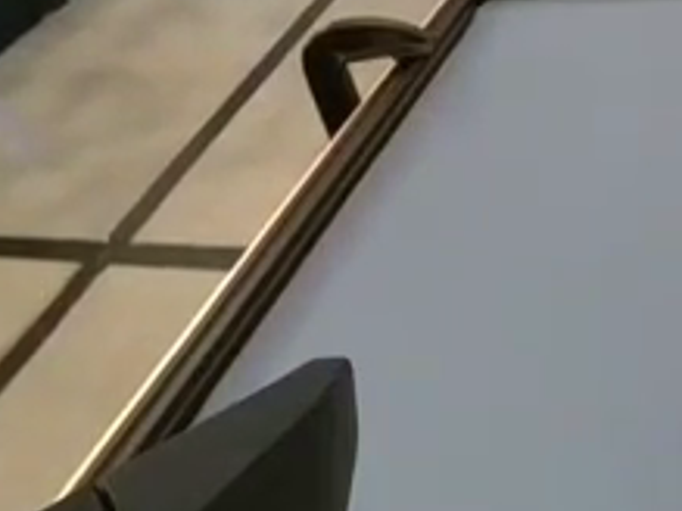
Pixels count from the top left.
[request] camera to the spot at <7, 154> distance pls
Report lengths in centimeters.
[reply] 273.4
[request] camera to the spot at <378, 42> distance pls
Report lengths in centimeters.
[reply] 75.5
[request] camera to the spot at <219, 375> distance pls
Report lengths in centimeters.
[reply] 56.6
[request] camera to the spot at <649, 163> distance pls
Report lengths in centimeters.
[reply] 57.2
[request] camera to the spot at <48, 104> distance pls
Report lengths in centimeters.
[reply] 287.1
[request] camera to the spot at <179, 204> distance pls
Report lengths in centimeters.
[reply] 225.4
